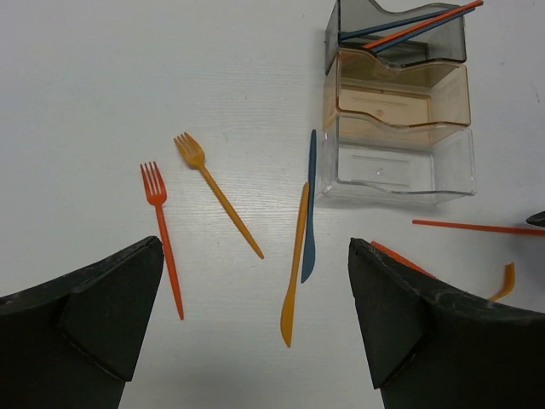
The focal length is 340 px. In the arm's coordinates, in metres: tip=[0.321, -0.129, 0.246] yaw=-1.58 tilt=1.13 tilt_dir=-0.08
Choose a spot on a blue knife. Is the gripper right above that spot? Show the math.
Blue knife: at (309, 255)
Spot straight below the gripper: (231, 272)
Gap right in the image ~ 0.091 m
Gap up in the image ~ 0.021 m
Image right, in the arm's axes = (cos(yaw), sin(yaw)) = (cos(-1.58), sin(-1.58)) = (-0.009, -1.000)
Image up, in the arm's axes = (-sin(yaw), cos(yaw)) = (1.000, -0.009)
Move = gap right * image right + gap up * image up = 0.091 * (-0.009, -1.000) + 0.021 * (1.000, -0.009) = (0.020, -0.091) m
Goal = tip + move = (0.321, -0.129) + (0.020, -0.091) = (0.341, -0.220) m
Distance to move = sqrt(0.020**2 + (-0.091)**2) = 0.093 m
Lined up (within 0.02 m)? 0.093 >= 0.02, so no
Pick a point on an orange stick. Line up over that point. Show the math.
Orange stick: at (400, 34)
Spot straight below the gripper: (231, 272)
Gap right in the image ~ 0.203 m
Gap up in the image ~ 0.294 m
Image right, in the arm's axes = (cos(yaw), sin(yaw)) = (cos(-1.58), sin(-1.58)) = (-0.009, -1.000)
Image up, in the arm's axes = (-sin(yaw), cos(yaw)) = (1.000, -0.009)
Move = gap right * image right + gap up * image up = 0.203 * (-0.009, -1.000) + 0.294 * (1.000, -0.009) = (0.292, -0.206) m
Goal = tip + move = (0.321, -0.129) + (0.292, -0.206) = (0.613, -0.335) m
Distance to move = sqrt(0.292**2 + (-0.206)**2) = 0.357 m
Lined up before moving (within 0.02 m)? 0.357 >= 0.02, so no
